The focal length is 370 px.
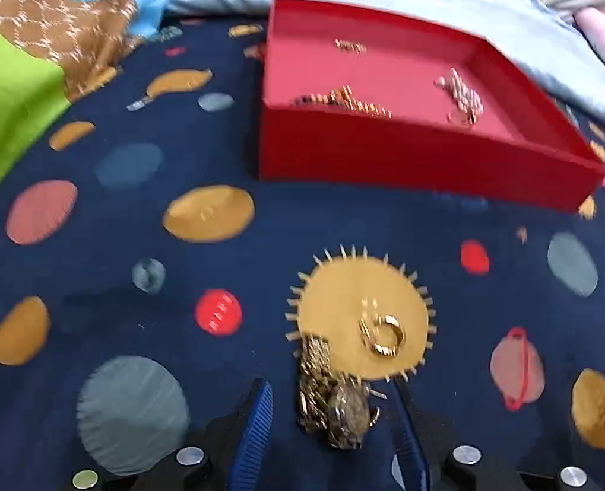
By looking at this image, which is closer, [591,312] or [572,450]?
[572,450]

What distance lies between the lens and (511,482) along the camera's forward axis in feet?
0.18

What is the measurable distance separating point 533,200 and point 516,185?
1.01 inches

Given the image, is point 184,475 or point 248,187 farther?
point 248,187

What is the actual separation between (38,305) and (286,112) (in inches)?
5.79

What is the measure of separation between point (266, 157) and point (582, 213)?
249 millimetres

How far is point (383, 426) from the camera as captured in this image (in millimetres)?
128

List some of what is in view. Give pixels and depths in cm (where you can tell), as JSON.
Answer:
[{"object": "gold ring", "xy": [383, 334]}, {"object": "gold watch", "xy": [337, 404], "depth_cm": 12.3}]

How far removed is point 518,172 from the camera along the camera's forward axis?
7.71 inches

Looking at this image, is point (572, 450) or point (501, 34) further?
point (501, 34)

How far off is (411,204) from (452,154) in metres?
0.04

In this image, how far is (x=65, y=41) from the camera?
0.781 feet

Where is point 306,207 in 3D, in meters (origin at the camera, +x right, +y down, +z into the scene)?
(0.002, -0.020, 0.191)

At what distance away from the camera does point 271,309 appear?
0.509ft

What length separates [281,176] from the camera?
0.649ft

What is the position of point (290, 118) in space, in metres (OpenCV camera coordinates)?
(-0.006, -0.061, 0.167)

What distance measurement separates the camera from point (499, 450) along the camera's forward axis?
4.87 inches

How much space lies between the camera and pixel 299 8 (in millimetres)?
316
